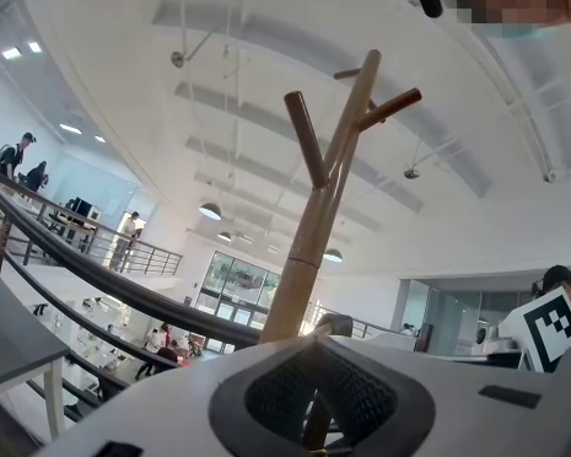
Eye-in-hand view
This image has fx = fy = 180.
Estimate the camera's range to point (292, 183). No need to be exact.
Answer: 4.5m
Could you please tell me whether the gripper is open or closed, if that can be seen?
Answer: It isn't clear from this view
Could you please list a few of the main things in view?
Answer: Wooden rack, railings, ceiling lamps, people, windows
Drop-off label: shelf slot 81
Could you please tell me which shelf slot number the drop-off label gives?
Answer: Slot 81
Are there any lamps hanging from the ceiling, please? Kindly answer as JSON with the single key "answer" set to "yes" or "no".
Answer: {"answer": "yes"}
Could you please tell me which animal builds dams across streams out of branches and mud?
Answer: Beavers build dams across streams out of branches and mud.
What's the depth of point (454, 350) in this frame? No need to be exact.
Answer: 2.7m
